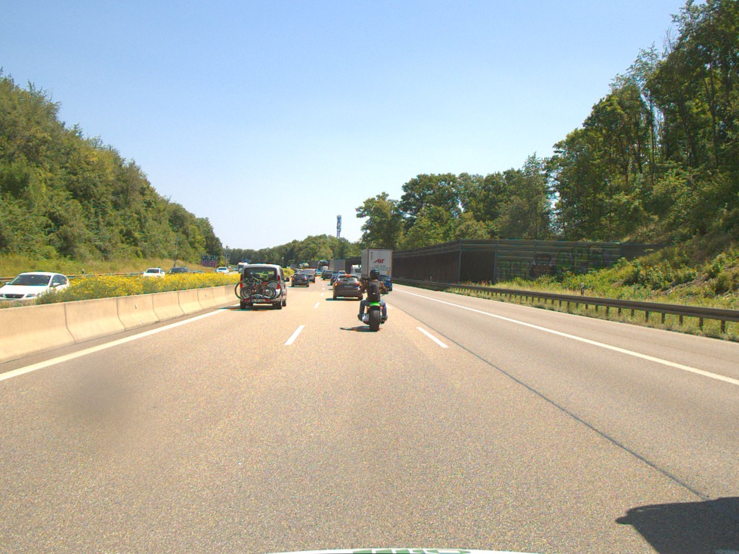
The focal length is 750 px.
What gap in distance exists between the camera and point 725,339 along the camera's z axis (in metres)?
19.2

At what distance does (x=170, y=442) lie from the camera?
6804mm

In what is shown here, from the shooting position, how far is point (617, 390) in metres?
10.4

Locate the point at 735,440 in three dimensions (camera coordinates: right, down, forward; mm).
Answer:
(3517, 1499, 7157)

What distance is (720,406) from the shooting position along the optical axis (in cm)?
922

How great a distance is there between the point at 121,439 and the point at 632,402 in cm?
610

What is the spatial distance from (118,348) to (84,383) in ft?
15.9

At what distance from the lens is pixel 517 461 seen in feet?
20.8

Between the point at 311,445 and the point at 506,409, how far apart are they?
2930 mm

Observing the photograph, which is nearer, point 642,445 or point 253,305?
point 642,445

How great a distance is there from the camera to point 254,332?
773 inches

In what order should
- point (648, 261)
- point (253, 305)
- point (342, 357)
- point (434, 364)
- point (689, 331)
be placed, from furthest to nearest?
point (648, 261) > point (253, 305) > point (689, 331) > point (342, 357) > point (434, 364)

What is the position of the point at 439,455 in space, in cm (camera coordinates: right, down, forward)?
(61, 149, 654)

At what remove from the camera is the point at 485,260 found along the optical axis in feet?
232

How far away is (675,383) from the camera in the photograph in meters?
11.3

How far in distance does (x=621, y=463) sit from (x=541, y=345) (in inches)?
427

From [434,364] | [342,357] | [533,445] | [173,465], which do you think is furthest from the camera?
[342,357]

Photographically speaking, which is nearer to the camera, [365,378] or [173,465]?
[173,465]

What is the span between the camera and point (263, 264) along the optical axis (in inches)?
1218

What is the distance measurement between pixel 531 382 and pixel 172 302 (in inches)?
642

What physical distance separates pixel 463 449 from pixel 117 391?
5193mm

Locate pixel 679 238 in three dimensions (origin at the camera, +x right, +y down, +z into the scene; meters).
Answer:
(25.50, -3.01, 61.34)

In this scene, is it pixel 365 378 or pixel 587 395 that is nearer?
pixel 587 395
